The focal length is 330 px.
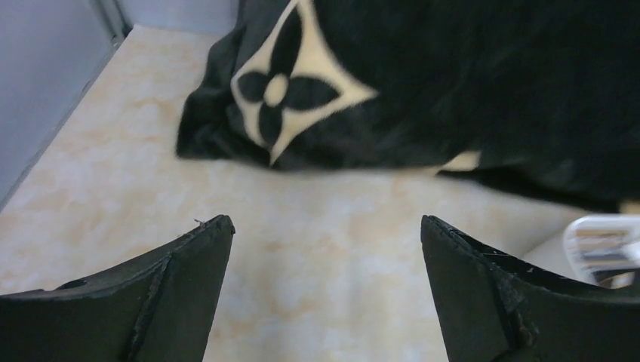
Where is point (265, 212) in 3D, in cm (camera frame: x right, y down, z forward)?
(-5.8, 3.0, 31.4)

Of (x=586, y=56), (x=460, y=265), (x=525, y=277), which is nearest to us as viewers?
(x=525, y=277)

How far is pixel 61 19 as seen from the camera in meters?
0.378

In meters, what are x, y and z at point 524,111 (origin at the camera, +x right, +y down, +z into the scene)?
(0.164, -0.058, 0.266)

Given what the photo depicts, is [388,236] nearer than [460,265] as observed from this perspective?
No

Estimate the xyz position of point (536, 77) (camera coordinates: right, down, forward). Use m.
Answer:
(0.164, -0.081, 0.251)

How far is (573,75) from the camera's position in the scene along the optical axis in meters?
0.251

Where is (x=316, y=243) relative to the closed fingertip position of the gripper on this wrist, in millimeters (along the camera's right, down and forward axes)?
(-8, 39, 152)

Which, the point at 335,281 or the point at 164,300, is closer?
the point at 164,300

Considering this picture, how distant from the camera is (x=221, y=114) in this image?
1.111ft

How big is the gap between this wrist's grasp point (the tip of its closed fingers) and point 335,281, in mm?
151

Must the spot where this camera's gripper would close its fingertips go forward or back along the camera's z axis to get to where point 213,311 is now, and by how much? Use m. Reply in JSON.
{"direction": "back", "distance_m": 0.025}

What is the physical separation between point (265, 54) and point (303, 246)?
17.0cm

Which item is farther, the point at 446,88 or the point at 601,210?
the point at 601,210

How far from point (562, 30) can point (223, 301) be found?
331 millimetres

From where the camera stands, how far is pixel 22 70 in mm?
336

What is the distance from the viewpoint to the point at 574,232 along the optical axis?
0.830 ft

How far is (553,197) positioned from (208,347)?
1.224ft

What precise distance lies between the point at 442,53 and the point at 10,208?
394mm

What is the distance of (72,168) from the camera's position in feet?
1.049

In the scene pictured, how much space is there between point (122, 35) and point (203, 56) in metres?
0.134

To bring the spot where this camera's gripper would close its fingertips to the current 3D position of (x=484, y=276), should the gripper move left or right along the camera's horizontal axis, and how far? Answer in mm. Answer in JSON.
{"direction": "right", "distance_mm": 44}

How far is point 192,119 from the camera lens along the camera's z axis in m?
0.335

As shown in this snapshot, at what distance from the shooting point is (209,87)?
33.7cm

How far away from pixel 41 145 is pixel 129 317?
1.215ft

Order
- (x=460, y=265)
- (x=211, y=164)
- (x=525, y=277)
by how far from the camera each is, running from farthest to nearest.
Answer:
(x=211, y=164), (x=460, y=265), (x=525, y=277)

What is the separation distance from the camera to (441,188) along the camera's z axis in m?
0.352
